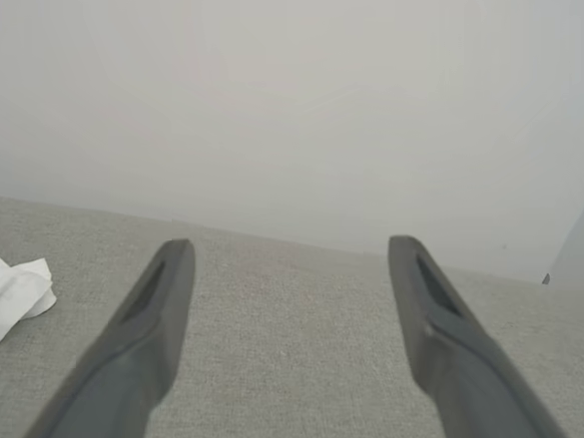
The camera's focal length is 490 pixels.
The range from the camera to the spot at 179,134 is 59.6 cm.
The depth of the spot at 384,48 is 58.5 cm.
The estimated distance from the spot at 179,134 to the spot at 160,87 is 6.0 cm.
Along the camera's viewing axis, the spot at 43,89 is 54.9 cm out.
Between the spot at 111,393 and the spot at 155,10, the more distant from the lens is the spot at 155,10.
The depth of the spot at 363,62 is 58.9 cm.
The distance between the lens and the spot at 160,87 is 56.8 cm.
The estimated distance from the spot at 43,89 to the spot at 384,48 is 40.0 cm.
